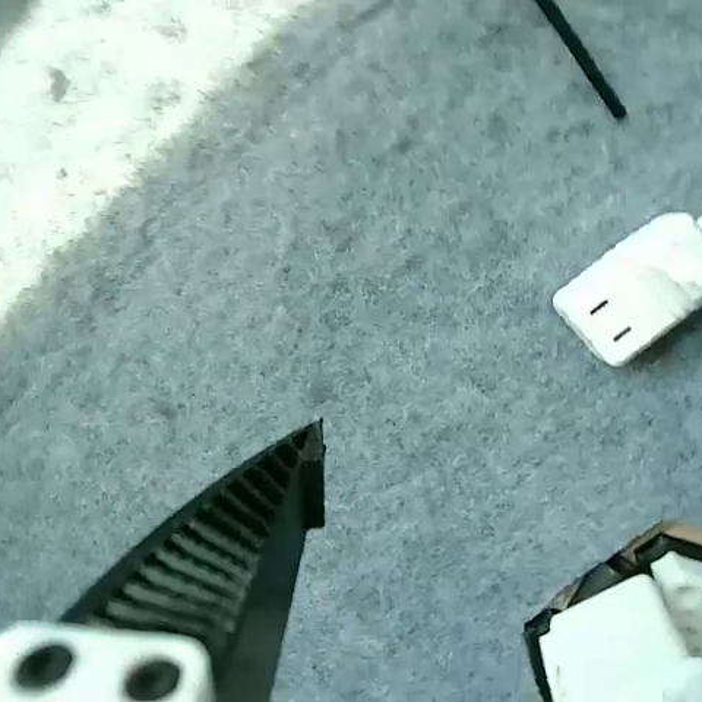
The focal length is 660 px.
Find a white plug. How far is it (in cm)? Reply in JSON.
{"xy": [669, 266], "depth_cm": 20.8}
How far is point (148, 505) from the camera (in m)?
0.282
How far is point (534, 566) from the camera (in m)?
0.263
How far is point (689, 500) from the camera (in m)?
0.246
